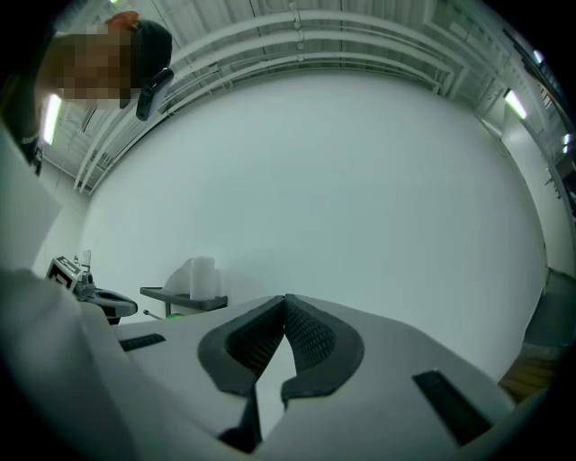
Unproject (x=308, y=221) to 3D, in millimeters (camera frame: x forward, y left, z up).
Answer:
(355, -57, 17)

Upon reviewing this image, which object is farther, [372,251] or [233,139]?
[233,139]

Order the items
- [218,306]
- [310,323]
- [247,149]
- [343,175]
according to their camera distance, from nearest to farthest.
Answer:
[310,323] < [218,306] < [343,175] < [247,149]

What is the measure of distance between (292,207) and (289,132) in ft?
1.124

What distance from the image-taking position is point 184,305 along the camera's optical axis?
0.239 meters

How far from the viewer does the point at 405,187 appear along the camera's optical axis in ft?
1.113

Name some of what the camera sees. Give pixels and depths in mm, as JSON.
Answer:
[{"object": "holder", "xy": [184, 300], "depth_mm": 242}]

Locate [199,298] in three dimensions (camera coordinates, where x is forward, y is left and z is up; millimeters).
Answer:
(270, 208, -167)

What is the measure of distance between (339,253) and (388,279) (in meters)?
0.143

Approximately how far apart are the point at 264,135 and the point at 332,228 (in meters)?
0.468

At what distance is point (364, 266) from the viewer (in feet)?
0.981

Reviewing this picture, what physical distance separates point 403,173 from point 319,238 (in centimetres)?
37.3

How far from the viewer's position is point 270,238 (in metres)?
0.357

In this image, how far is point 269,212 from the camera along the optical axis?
38.1cm

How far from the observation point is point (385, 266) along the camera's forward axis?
0.949 ft

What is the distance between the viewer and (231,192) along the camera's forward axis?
427mm

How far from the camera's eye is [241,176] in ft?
1.450

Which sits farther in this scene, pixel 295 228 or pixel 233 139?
pixel 233 139
